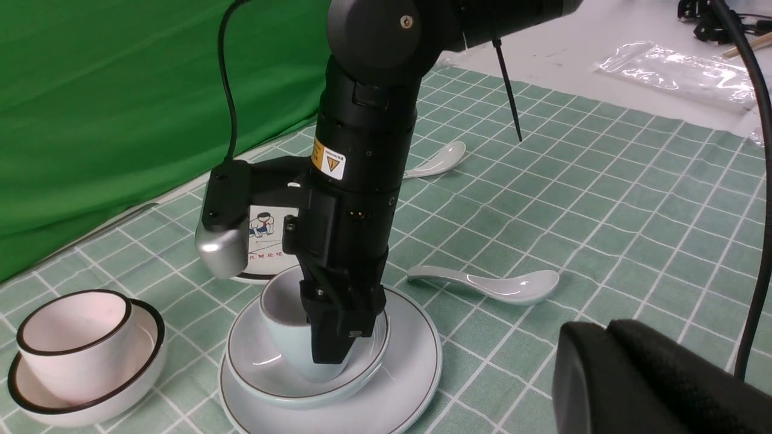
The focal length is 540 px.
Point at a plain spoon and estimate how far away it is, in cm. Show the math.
Pixel: (449, 155)
Endpoints: (417, 177), (465, 146)
Span in the image = √((465 - 417)² + (177 - 146)²) = 57 px
Real span ≈ 7.2 cm
Depth = focal length × real span / span in the image = 540 × 7.2 / 57 = 68.2 cm
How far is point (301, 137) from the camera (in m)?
0.801
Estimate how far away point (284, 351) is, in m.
0.396
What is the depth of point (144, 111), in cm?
64.6
